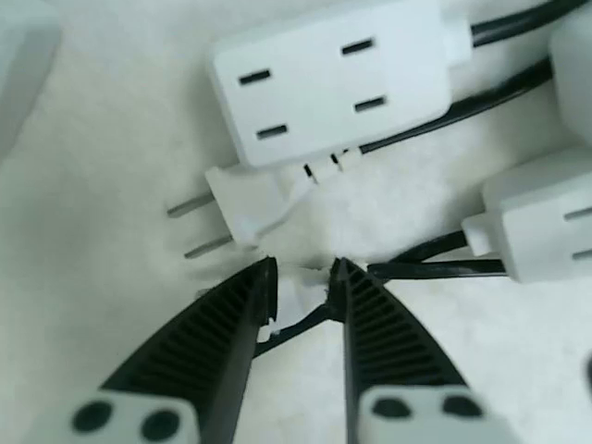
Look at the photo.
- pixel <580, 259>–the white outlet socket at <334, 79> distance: 91 millimeters
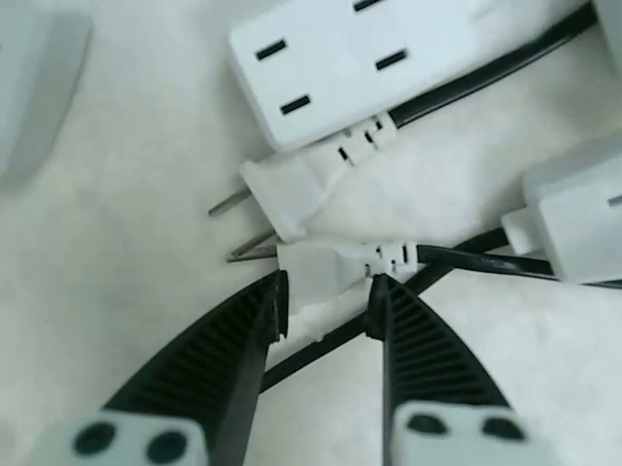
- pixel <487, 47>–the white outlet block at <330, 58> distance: 41 millimeters
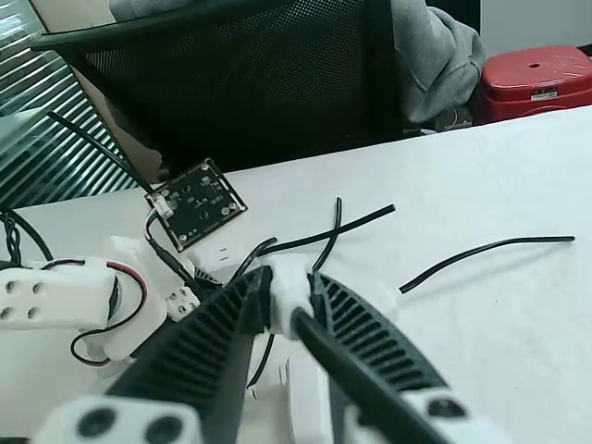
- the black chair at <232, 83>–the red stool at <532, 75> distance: 643 millimeters
